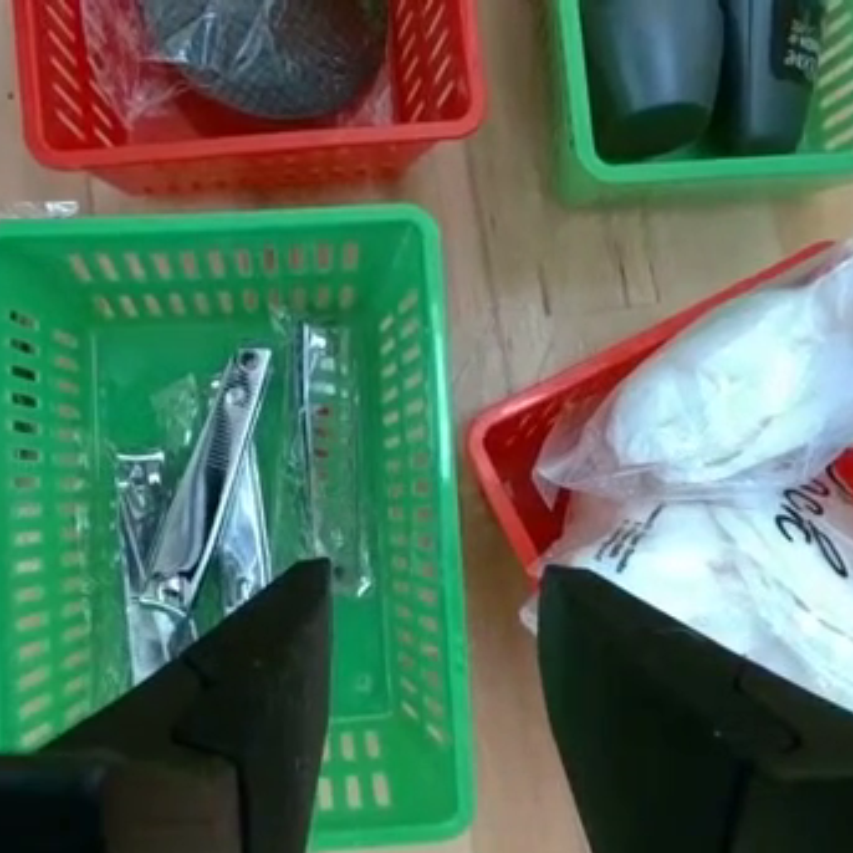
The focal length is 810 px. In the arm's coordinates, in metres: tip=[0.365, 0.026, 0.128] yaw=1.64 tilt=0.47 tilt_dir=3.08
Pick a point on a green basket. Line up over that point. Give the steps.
Green basket: at (118, 299)
Going straight down, the gripper lands at: (365, 559)
Error right in the image ≈ -0.071 m
Error up in the image ≈ 0.073 m
Image right, in the arm's axes = (cos(yaw), sin(yaw)) = (cos(1.64), sin(1.64)) = (-0.069, 0.998)
Image up, in the arm's axes = (-sin(yaw), cos(yaw)) = (-0.998, -0.069)
Move = error right × image right + error up × image up = -0.071 × (-0.069, 0.998) + 0.073 × (-0.998, -0.069) = (-0.068, -0.076) m
New position = tip + move = (0.365, 0.026) + (-0.068, -0.076) = (0.297, -0.050) m
Length of the move = √((-0.068)² + (-0.076)²) = 0.102 m
Lined up before the move (within 0.02 m)? 0.102 ≥ 0.02, so no
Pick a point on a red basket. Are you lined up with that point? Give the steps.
Red basket: at (190, 152)
Going straight down, the gripper lands at: (365, 559)
Error right in the image ≈ -0.046 m
Error up in the image ≈ 0.099 m
Image right, in the arm's axes = (cos(yaw), sin(yaw)) = (cos(1.64), sin(1.64)) = (-0.069, 0.998)
Image up, in the arm's axes = (-sin(yaw), cos(yaw)) = (-0.998, -0.069)
Move = error right × image right + error up × image up = -0.046 × (-0.069, 0.998) + 0.099 × (-0.998, -0.069) = (-0.096, -0.053) m
New position = tip + move = (0.365, 0.026) + (-0.096, -0.053) = (0.269, -0.027) m
Length of the move = √((-0.096)² + (-0.053)²) = 0.110 m
Lined up (within 0.02 m)? 0.110 ≥ 0.02, so no
